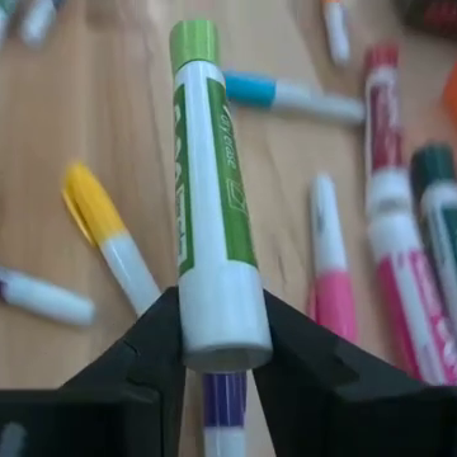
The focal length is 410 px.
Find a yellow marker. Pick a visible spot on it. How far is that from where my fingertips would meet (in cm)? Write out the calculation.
Where the fingertips would meet: at (216, 300), depth ≈ 10.9 cm
Yellow marker: at (89, 203), depth ≈ 15.8 cm
Forward = object depth − fingertip depth = 15.8 − 10.9 = 4.9 cm
Right of the fingertips ≈ -4.4 cm
Down from the fingertips ≈ -2.9 cm
Straight-line distance = √(forward² + right² + down²) = √(4.9² + (-4.4)² + (-2.9)²) = 7.2 cm
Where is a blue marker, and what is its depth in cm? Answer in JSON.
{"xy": [258, 90], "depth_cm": 20.6}
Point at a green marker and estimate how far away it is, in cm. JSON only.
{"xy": [438, 192], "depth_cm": 18.4}
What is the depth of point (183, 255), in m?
0.091
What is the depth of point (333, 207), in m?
0.175
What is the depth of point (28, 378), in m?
0.132
